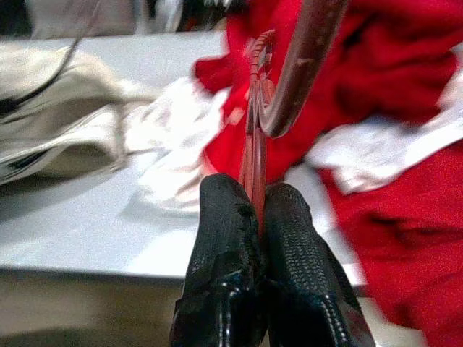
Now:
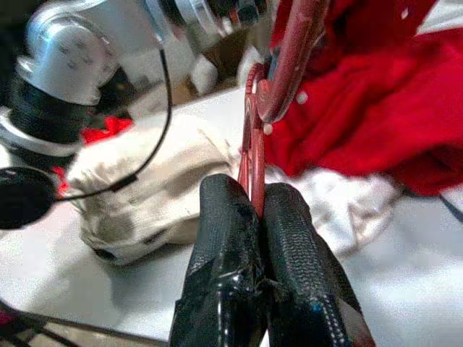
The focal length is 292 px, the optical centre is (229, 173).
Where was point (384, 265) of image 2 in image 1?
hidden
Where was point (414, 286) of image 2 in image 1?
hidden
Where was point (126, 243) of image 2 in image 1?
out of view
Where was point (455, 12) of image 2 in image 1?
hidden
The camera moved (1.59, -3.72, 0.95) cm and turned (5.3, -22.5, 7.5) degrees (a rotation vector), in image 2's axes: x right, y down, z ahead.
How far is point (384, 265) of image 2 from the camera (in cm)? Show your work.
Same point in image 1: hidden, so can't triangulate
Depth ≈ 21.8 cm
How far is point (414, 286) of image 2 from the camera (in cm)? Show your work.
Same point in image 1: hidden, so can't triangulate
Depth ≈ 19.8 cm
